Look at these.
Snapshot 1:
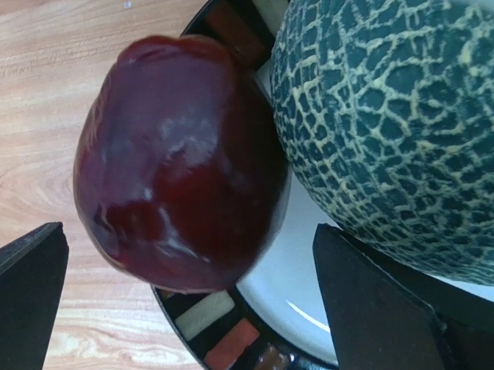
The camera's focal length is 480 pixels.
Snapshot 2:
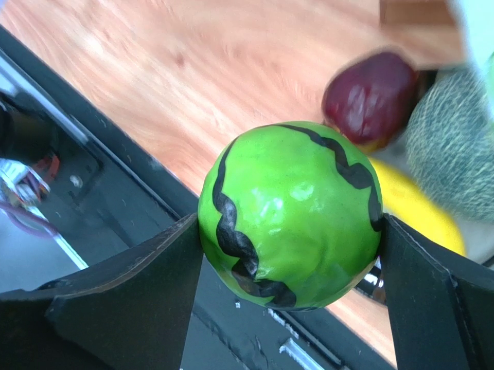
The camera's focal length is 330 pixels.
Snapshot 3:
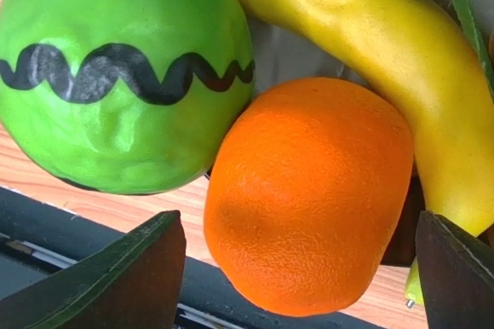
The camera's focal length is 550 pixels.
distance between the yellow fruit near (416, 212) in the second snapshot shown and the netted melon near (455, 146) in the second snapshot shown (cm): 8.0
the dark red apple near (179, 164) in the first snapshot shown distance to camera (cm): 12.0
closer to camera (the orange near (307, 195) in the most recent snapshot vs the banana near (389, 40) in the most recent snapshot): orange
